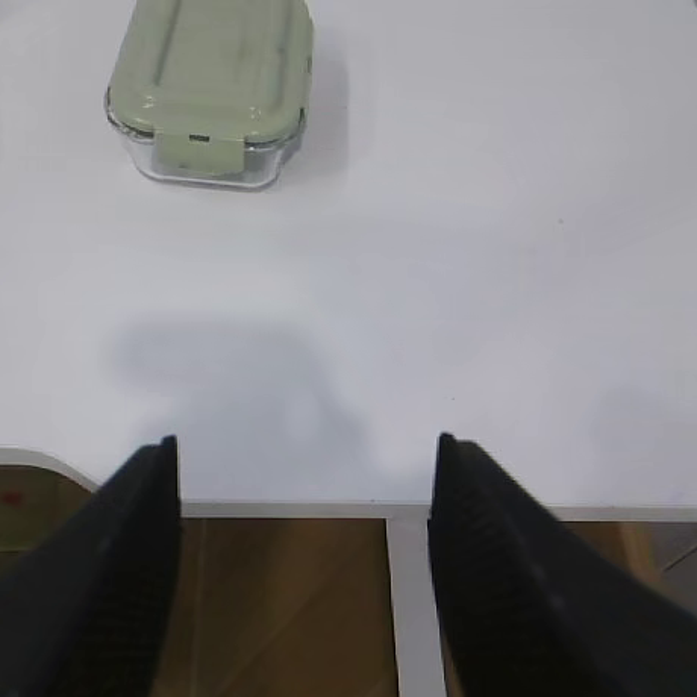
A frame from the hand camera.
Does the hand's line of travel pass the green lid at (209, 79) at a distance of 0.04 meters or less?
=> no
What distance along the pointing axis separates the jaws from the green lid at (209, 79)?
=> 12.4 inches
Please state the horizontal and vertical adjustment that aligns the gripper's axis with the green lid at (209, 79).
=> 1.7 inches left, then 1.3 inches up
